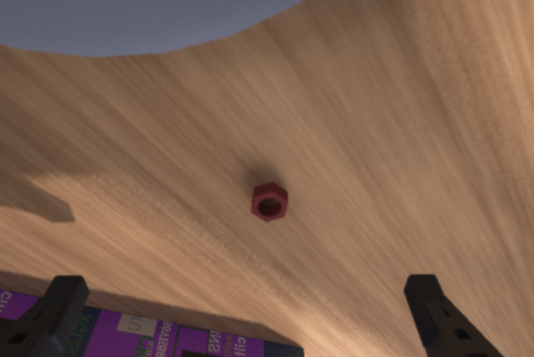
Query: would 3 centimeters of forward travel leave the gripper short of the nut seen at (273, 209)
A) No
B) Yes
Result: A
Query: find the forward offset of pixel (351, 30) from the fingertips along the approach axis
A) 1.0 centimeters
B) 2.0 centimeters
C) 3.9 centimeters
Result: B
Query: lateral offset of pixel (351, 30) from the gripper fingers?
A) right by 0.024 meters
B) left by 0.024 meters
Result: A
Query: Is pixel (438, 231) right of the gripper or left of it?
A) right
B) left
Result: A
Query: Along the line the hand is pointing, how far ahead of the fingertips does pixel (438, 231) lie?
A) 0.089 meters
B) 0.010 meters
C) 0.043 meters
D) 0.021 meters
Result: D
